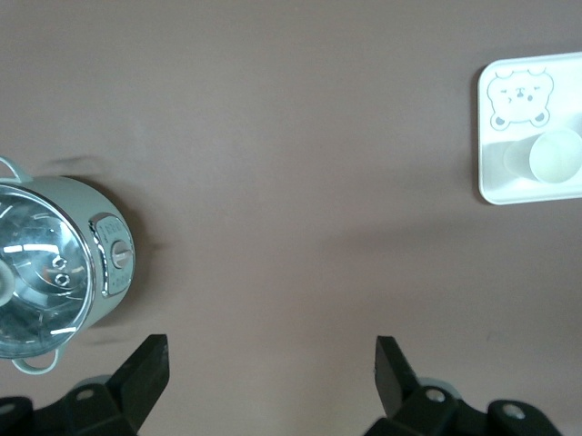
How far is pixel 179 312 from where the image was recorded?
0.613m

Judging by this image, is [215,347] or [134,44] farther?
[215,347]

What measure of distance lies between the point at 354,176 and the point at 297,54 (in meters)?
0.210

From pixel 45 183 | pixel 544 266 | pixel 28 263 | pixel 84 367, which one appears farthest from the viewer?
pixel 84 367

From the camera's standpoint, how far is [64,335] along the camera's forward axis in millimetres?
485

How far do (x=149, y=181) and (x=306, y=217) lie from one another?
0.264m

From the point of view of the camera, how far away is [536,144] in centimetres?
47.7

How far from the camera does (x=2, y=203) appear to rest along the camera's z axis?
1.615ft

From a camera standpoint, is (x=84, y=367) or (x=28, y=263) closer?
(x=28, y=263)

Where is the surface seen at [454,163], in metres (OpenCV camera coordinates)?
(0.259, -0.094, 0.568)

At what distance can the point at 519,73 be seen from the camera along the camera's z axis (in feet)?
1.778

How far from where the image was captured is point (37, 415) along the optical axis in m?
0.102

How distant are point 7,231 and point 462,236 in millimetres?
712

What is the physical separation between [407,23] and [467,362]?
1.897ft

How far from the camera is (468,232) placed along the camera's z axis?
58.5cm

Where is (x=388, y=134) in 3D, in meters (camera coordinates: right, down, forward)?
(0.152, -0.139, 0.562)

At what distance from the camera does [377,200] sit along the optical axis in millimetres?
578
